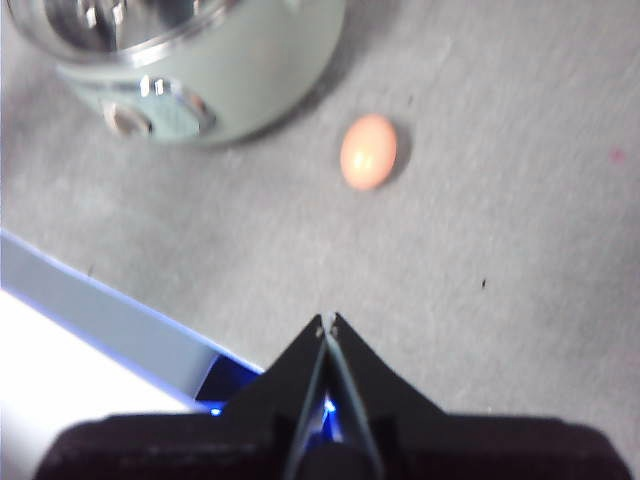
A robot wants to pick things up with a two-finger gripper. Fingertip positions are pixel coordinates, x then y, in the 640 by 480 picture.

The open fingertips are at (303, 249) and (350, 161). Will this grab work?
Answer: No

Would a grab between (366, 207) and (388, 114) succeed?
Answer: Yes

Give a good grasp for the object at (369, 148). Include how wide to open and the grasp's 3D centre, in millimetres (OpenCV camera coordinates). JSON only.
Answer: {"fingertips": [[337, 151], [410, 168]], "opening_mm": 63, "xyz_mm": [36, -64, 366]}

